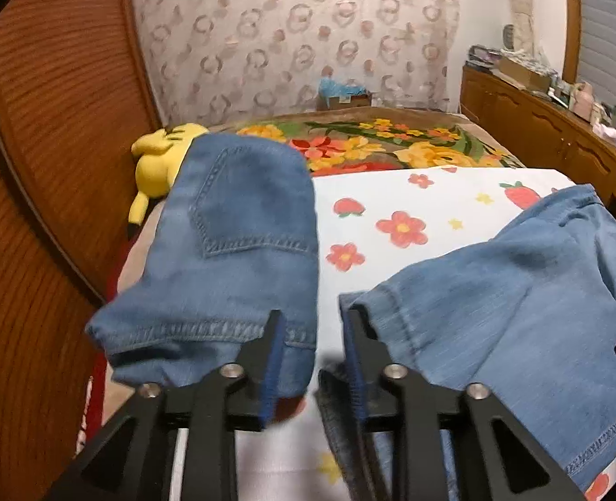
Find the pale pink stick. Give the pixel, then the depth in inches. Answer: I can't answer that: there isn't a pale pink stick in the photo.
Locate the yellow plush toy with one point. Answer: (165, 162)
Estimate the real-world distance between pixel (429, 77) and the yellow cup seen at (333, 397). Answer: I don't see a yellow cup.
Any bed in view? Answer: Yes
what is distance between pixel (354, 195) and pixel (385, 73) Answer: They're about 68.6 inches apart.
